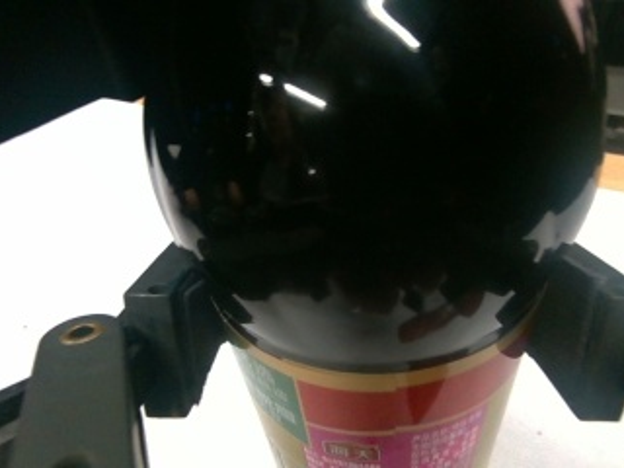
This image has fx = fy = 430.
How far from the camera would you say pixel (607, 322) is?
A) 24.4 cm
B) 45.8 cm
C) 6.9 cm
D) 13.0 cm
C
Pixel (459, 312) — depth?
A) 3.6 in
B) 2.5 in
B
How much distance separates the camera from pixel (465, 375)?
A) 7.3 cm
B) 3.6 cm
A
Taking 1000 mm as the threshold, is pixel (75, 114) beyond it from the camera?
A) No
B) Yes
A
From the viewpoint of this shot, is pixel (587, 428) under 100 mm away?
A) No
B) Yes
A
